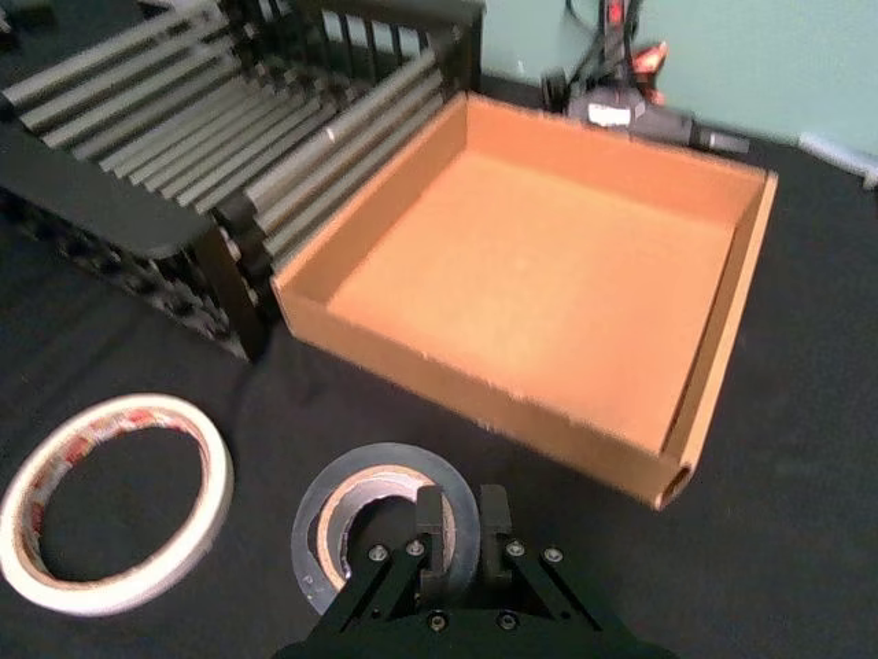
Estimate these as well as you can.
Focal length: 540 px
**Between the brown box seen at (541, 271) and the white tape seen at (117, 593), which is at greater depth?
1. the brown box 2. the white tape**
1

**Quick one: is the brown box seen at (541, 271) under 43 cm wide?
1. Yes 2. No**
1

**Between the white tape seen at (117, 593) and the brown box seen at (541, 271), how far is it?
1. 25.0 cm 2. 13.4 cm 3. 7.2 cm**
1

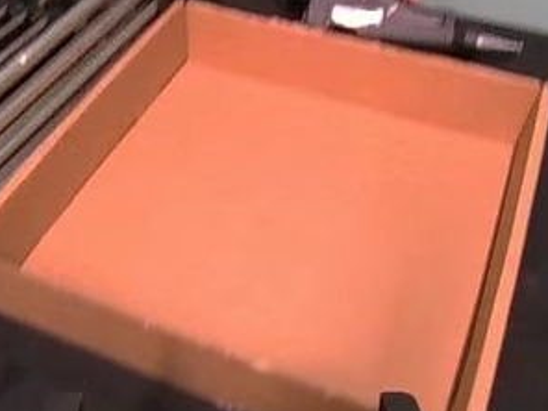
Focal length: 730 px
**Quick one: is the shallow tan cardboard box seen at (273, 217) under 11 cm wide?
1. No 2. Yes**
1

